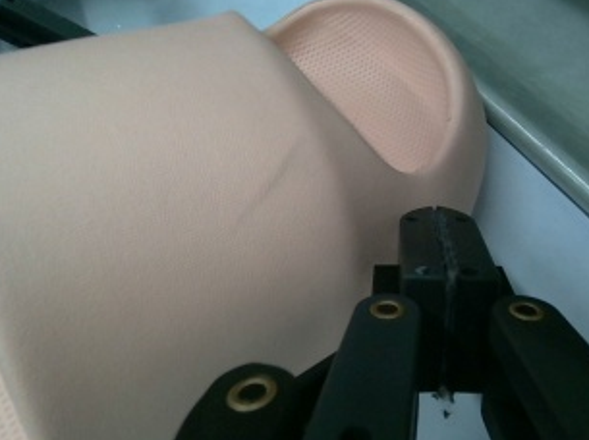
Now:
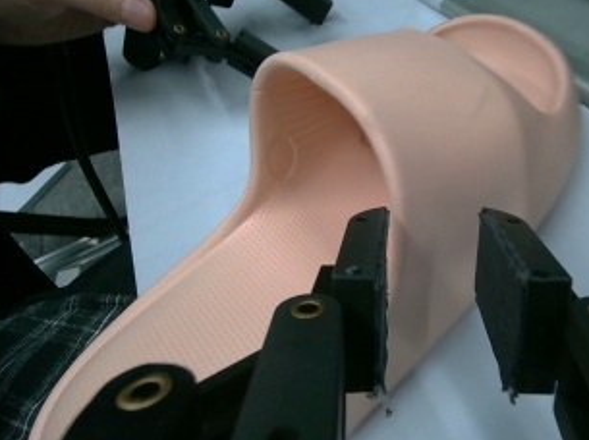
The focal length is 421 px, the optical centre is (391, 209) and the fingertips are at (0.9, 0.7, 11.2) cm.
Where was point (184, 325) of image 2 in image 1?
out of view
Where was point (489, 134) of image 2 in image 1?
[276, 239]
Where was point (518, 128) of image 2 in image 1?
[338, 214]
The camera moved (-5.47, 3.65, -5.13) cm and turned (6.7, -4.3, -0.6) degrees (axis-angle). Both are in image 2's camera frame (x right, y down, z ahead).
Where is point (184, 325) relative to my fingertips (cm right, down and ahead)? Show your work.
Same point in image 1: out of view, so can't triangulate
Estimated depth ≈ 16.2 cm
Right of the camera = (x − centre x) × depth ÷ focal length = (184 − 391) × 16.2 ÷ 421 = -8.0 cm
Down from the camera = (y − centre y) × depth ÷ focal length = (325 − 209) × 16.2 ÷ 421 = 4.5 cm
Offset = (right, down, depth) − fingertips = (-8.0, 4.5, 16.2) − (0.9, 0.7, 11.2) = (-8.9, 3.8, 5.0) cm
Between the fingers? no
